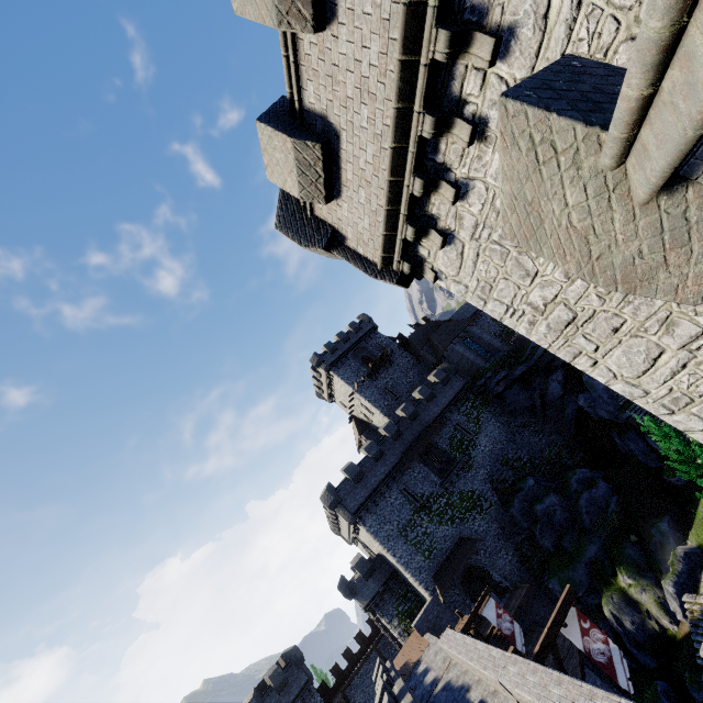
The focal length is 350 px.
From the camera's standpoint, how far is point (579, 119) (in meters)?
2.78

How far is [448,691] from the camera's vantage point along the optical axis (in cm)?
1762

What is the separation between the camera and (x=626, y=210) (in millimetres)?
2898

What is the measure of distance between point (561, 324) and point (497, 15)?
4.66m

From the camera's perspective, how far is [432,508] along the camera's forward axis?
3388 centimetres

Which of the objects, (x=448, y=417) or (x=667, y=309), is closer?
(x=667, y=309)

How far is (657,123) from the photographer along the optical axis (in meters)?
2.05

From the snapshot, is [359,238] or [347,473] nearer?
[359,238]

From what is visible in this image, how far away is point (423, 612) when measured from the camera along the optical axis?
1153 inches

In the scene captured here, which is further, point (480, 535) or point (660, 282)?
point (480, 535)

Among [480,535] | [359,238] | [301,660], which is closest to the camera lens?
[359,238]

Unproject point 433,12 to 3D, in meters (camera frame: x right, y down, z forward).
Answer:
(1.06, -4.38, 4.54)

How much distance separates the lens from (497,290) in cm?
693

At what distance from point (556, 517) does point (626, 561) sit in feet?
17.4

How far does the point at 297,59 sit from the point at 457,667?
85.8 feet

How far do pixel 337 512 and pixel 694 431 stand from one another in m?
31.9

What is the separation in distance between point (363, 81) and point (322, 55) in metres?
0.95

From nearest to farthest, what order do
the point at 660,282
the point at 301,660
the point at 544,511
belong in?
the point at 660,282 → the point at 544,511 → the point at 301,660

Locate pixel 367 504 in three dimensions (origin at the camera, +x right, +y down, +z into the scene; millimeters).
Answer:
(1542, 14835, 34031)

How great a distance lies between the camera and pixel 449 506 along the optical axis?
33.9 metres

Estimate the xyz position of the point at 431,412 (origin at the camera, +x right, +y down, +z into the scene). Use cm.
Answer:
(883, 676, 3897)

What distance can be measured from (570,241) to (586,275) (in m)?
0.38

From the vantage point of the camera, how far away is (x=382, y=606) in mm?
34438
